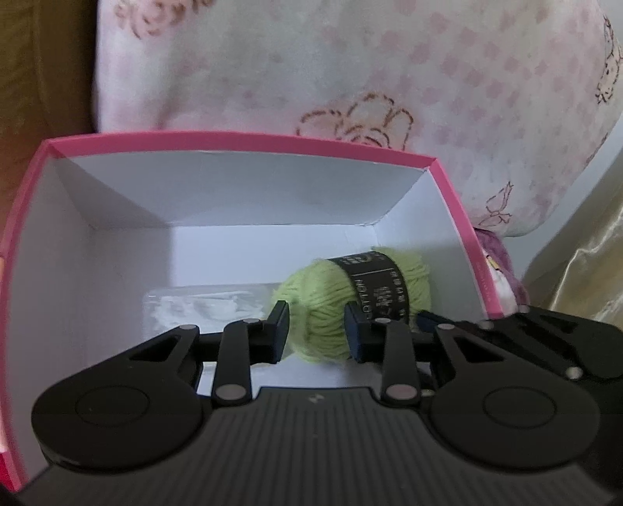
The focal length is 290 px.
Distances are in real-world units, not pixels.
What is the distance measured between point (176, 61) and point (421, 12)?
14.6cm

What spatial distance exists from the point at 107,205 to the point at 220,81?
126 millimetres

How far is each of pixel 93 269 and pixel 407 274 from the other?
0.807ft

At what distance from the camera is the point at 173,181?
17.8cm

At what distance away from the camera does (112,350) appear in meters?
0.167

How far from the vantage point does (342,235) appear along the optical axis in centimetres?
28.0

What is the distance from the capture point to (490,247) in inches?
13.25

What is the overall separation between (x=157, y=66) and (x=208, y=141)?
0.181 ft

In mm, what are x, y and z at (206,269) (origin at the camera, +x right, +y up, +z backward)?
(-88, -24, -223)

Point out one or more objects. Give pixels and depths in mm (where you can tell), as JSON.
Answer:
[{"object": "clear packet", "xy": [203, 308]}, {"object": "yarn", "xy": [331, 311], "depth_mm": 168}]

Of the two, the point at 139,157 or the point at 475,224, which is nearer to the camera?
the point at 139,157

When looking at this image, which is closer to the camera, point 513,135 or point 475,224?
point 513,135

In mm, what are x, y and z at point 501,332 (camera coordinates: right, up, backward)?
(104, -52, -132)

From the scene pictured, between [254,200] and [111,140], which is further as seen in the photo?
[254,200]

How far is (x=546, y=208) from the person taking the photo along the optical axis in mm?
326

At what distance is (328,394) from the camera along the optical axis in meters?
0.060

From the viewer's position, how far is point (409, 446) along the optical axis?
0.044 meters

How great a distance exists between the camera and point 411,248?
24.7cm
